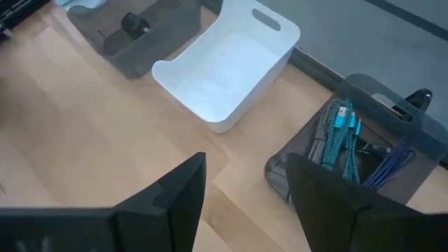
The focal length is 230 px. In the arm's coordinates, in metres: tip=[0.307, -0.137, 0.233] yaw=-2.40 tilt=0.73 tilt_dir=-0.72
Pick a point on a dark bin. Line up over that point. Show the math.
Dark bin: pixel (364, 150)
Where the gripper would land: (245, 197)
Error right in the image ~ 0.172 m
Error up in the image ~ 0.061 m
Image right, in the arm's axes = (cos(yaw), sin(yaw)) = (cos(-2.40), sin(-2.40)) = (-0.737, -0.675)
Image up, in the arm's axes = (-sin(yaw), cos(yaw)) = (0.675, -0.737)
Move = error right * image right + error up * image up = 0.172 * (-0.737, -0.675) + 0.061 * (0.675, -0.737) = (-0.086, -0.161) m
Goal = tip + move = (0.307, -0.137) + (-0.086, -0.161) = (0.221, -0.298) m
Length of the move = sqrt((-0.086)**2 + (-0.161)**2) = 0.183 m
Lined up before moving (within 0.02 m)? 0.183 >= 0.02, so no
